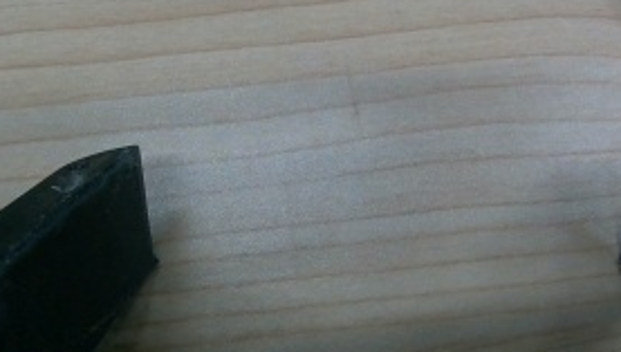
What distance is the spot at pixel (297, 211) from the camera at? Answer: approximately 10.1 cm
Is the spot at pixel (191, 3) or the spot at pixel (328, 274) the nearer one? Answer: the spot at pixel (328, 274)
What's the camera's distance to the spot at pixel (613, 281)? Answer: approximately 9.1 cm
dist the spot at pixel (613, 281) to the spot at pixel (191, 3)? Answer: approximately 11.3 cm
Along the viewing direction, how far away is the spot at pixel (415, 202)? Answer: approximately 10.0 cm
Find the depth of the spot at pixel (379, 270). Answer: approximately 9.5 cm
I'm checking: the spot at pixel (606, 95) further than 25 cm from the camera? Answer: no
